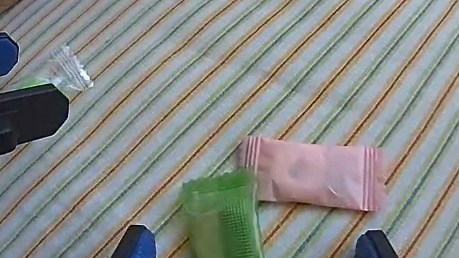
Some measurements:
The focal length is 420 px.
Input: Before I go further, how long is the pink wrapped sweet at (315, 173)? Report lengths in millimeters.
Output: Roughly 45 mm.
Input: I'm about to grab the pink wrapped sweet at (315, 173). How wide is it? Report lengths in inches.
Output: Roughly 0.8 in.
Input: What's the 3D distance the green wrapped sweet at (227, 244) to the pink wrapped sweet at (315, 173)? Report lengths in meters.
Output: Roughly 0.036 m.
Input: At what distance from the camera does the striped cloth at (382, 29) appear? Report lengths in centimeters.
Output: Roughly 16.3 cm.
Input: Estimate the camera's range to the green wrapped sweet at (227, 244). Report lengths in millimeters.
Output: Roughly 121 mm.
